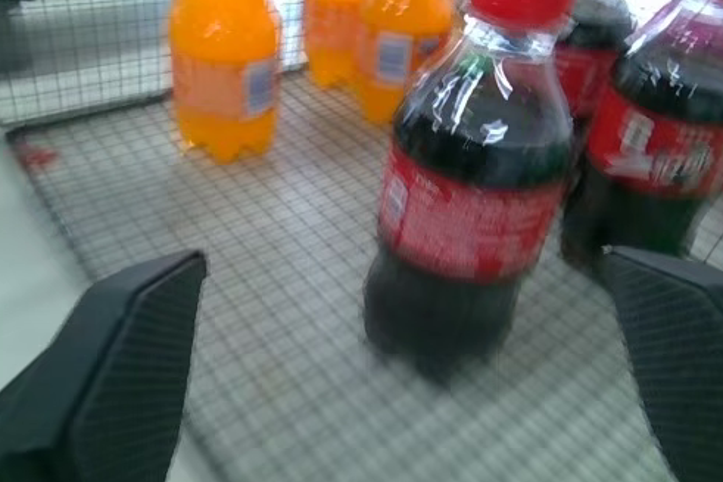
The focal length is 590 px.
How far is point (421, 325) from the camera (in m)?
0.236
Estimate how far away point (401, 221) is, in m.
0.214
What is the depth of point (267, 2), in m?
0.313
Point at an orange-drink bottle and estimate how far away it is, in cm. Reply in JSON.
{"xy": [224, 18], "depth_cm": 29.5}
